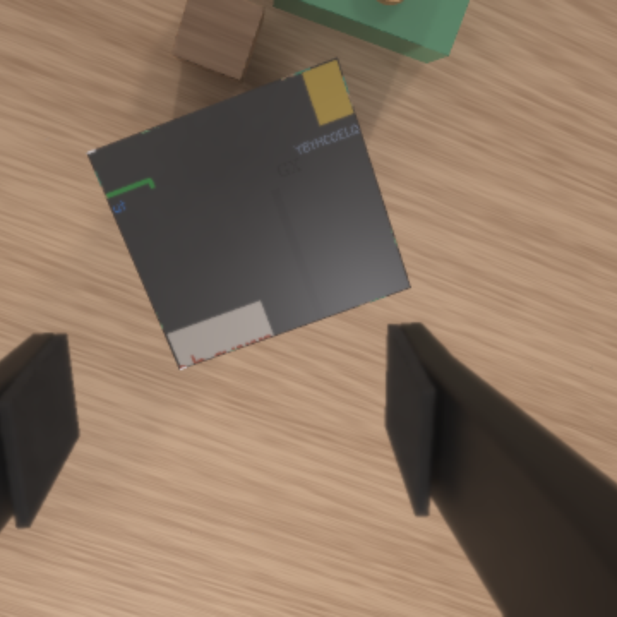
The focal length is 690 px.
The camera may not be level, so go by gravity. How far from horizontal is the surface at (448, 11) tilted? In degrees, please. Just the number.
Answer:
0
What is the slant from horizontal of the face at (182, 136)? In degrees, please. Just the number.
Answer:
0
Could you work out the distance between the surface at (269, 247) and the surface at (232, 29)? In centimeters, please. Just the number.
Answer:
23.1
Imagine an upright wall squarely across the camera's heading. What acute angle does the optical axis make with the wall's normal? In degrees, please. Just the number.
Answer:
74
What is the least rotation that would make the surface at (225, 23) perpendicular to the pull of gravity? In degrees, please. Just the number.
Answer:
0
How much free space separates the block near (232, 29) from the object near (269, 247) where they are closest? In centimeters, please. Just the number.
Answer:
1.6
